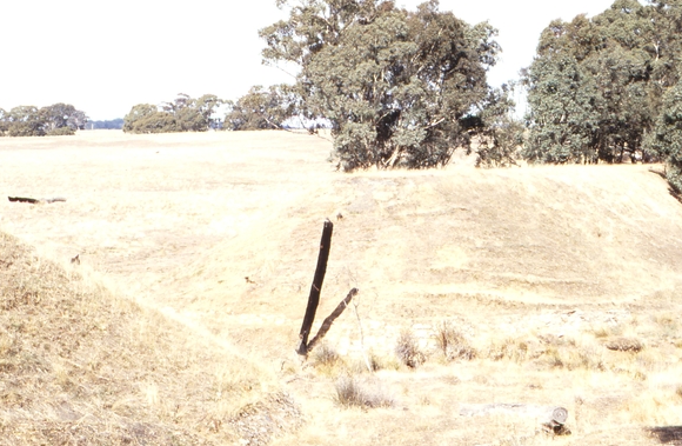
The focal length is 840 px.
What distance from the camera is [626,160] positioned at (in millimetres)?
62942

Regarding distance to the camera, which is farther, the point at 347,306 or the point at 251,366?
the point at 347,306

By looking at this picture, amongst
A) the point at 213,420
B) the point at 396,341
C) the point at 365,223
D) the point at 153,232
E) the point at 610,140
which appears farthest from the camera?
the point at 610,140

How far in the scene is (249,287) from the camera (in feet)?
107

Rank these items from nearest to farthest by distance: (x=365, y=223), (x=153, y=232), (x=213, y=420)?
(x=213, y=420) → (x=365, y=223) → (x=153, y=232)

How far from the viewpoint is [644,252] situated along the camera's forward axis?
40.0 metres

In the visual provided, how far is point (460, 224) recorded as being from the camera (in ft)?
117

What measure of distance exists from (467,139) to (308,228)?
21.4m

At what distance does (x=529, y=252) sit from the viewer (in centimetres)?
3531

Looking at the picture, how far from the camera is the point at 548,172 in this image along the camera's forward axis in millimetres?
45373

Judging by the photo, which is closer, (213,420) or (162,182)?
(213,420)

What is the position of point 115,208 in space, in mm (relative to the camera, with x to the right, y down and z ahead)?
(-13156, -828, 49203)

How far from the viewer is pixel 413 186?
124ft

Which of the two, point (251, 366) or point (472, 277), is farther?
point (472, 277)

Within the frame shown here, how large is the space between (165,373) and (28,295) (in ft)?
13.5

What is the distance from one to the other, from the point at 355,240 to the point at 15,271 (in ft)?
50.0

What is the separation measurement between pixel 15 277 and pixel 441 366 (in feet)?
43.4

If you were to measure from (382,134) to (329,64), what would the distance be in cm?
535

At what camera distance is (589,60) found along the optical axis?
5586 centimetres

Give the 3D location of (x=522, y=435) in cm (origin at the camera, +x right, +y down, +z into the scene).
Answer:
(411, 481, 1914)

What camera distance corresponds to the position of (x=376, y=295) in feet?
103

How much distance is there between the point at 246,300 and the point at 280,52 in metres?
30.3

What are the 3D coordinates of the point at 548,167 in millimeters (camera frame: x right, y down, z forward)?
(11697, -3118, 47429)
